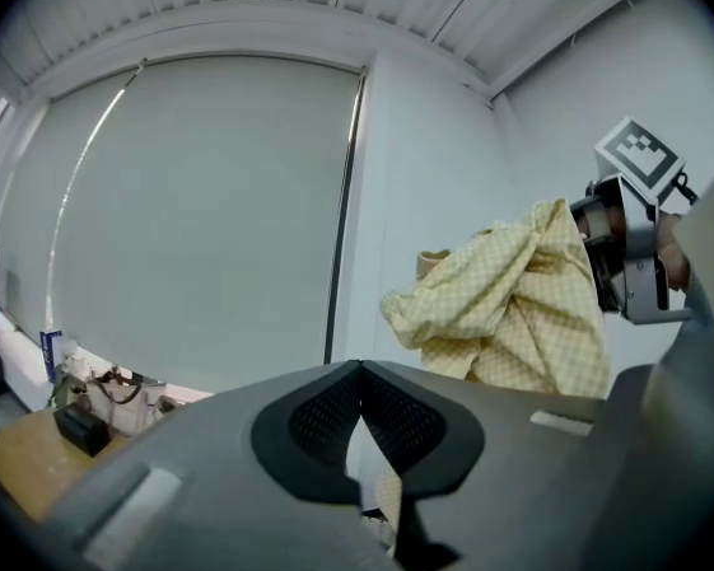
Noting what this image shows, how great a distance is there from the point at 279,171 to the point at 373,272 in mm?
594

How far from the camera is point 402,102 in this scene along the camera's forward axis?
697 mm

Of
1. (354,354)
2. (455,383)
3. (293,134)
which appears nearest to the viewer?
(455,383)

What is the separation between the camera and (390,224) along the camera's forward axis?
2.154 feet

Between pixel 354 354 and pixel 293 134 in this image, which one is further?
pixel 293 134

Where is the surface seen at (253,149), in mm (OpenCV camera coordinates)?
(-462, -594, 673)

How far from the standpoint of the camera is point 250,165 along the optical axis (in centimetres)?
67.3

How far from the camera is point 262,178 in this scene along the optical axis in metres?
0.690

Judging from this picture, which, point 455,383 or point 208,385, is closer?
point 455,383

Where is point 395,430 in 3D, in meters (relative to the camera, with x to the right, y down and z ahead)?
(0.018, 0.071, 0.082)

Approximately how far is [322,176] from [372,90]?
0.505m

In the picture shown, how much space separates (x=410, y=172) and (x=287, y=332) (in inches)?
31.80

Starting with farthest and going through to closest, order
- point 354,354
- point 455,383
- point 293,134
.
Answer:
1. point 293,134
2. point 354,354
3. point 455,383

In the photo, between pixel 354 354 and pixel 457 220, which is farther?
pixel 457 220

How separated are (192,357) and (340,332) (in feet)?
2.027

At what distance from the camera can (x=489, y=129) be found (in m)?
0.905

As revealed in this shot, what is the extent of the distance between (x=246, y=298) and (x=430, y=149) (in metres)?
1.021

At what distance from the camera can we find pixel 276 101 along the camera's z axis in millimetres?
688

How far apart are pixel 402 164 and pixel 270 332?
2.782 ft

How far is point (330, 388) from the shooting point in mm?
81

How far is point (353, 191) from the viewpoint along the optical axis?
69.1cm

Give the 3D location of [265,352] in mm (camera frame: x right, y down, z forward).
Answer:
(-354, 266, 698)

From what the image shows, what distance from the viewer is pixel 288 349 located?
2.360 ft
